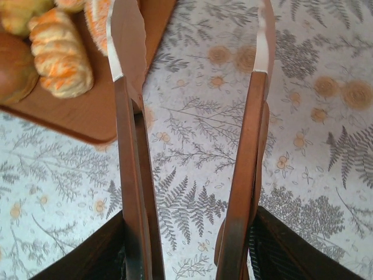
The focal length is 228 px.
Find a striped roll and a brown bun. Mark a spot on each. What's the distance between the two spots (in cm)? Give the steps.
Striped roll: pixel (61, 52), depth ≈ 27.4 cm
Brown bun: pixel (13, 67), depth ≈ 28.3 cm
Gap in the image plane ≈ 6.8 cm
Depth gap = 28.3 - 27.4 = 0.9 cm
Straight-line distance = √(gap in the image plane² + depth gap²) = √(6.8² + 0.9²) = 6.9 cm
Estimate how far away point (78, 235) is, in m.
0.290
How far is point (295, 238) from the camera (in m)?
0.064
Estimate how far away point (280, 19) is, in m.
0.309
